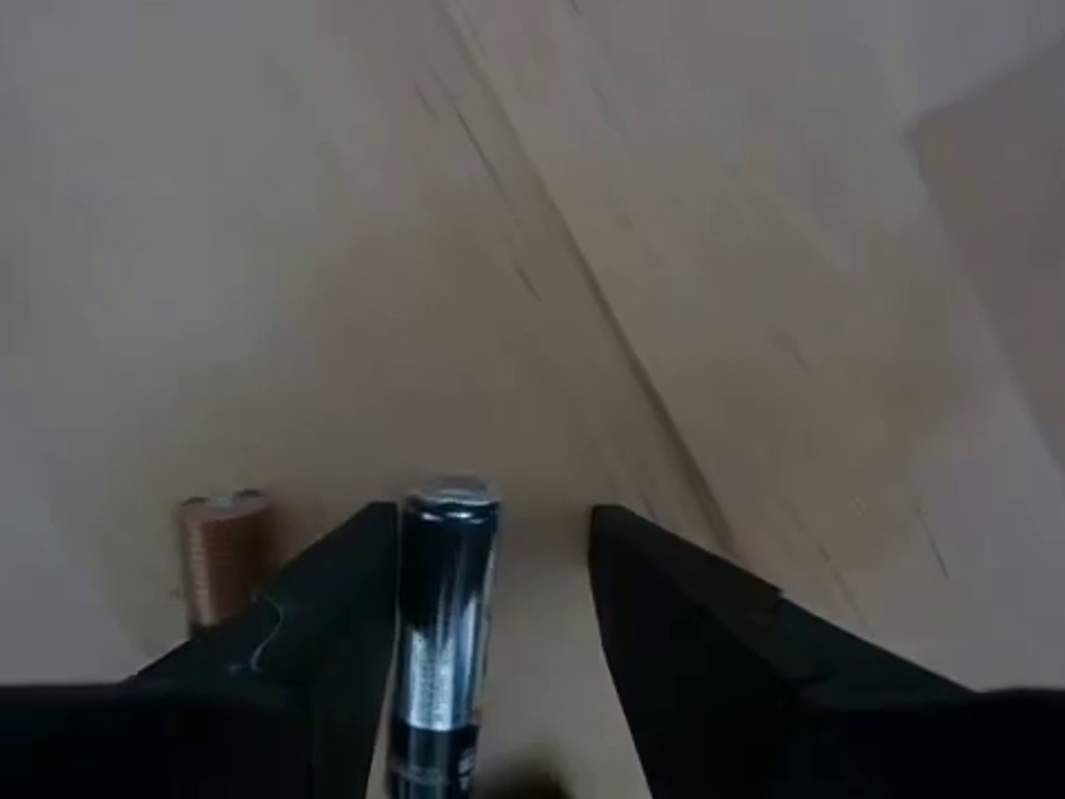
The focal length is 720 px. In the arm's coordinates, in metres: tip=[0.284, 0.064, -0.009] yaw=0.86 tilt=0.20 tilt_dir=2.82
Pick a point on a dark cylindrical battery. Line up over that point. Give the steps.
Dark cylindrical battery: at (444, 611)
Where the gripper would land: (498, 525)
Offset right in the image ≈ -0.008 m
Offset up in the image ≈ -0.007 m
Image right, in the arm's axes = (cos(yaw), sin(yaw)) = (cos(0.86), sin(0.86)) = (0.652, 0.758)
Image up, in the arm's axes = (-sin(yaw), cos(yaw)) = (-0.758, 0.652)
Move = offset right × image right + offset up × image up = -0.008 × (0.652, 0.758) + (-0.007) × (-0.758, 0.652) = (0.000, -0.011) m
Target = tip + move = (0.284, 0.064) + (0.000, -0.011) = (0.284, 0.053) m
Length of the move = √(0.000² + (-0.011)²) = 0.011 m
Lined up already (within 0.02 m)? 0.011 < 0.02, so yes
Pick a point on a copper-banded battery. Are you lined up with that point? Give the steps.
Copper-banded battery: at (222, 553)
Where the gripper would land: (498, 525)
Offset right in the image ≈ -0.040 m
Offset up in the image ≈ -0.003 m
Image right, in the arm's axes = (cos(yaw), sin(yaw)) = (cos(0.86), sin(0.86)) = (0.652, 0.758)
Image up, in the arm's axes = (-sin(yaw), cos(yaw)) = (-0.758, 0.652)
Move = offset right × image right + offset up × image up = -0.040 × (0.652, 0.758) + (-0.003) × (-0.758, 0.652) = (-0.024, -0.032) m
Target = tip + move = (0.284, 0.064) + (-0.024, -0.032) = (0.260, 0.032) m
Length of the move = √((-0.024)² + (-0.032)²) = 0.040 m
Lined up (within 0.02 m)? 0.040 ≥ 0.02, so no
